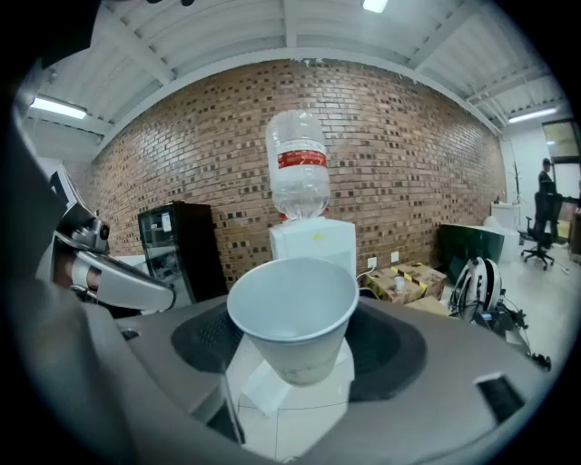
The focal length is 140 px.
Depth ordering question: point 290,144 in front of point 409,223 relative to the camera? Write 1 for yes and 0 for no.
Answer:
1
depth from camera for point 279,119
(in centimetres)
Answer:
43.1 cm
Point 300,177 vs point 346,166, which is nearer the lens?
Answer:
Point 300,177
